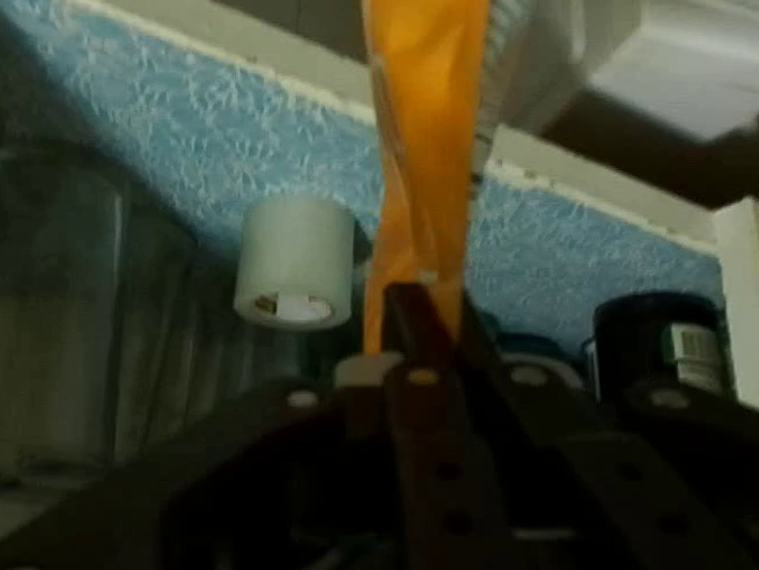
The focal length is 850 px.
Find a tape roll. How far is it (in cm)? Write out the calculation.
Position in the image: (294, 276)
Edges: (291, 329), (296, 196)
Span in the image = sqrt((296 - 291)^2 + (329 - 196)^2) = 133 px
Real span: about 6.4 cm
Distance = focal length * real span / span in the image = 850 * 6.4 / 133 = 40.9 cm
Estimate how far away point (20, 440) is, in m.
0.386
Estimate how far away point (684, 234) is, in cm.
41.8
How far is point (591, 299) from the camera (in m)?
0.483
